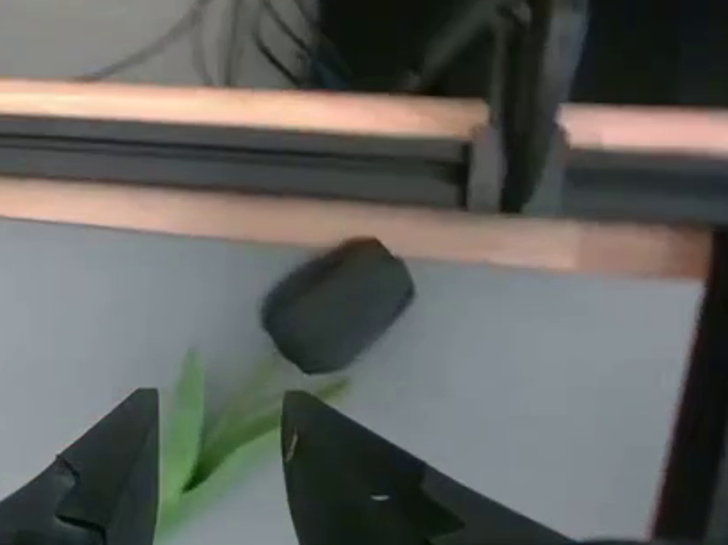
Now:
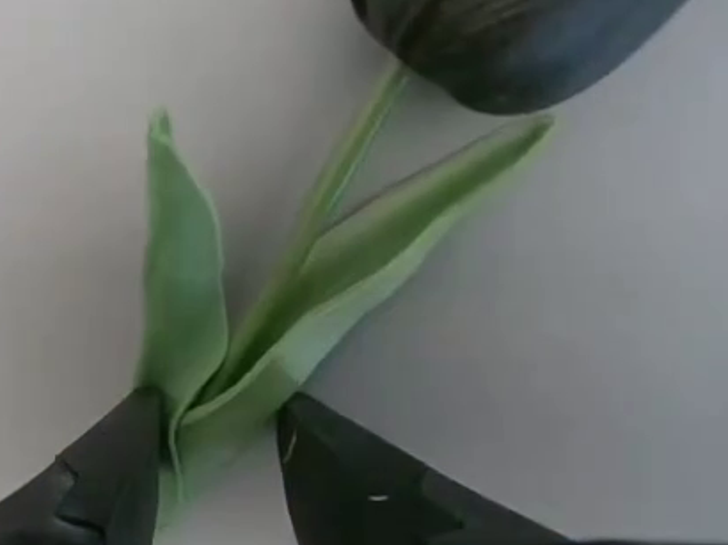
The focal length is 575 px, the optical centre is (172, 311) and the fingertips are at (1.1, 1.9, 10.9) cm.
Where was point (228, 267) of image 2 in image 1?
[204, 423]
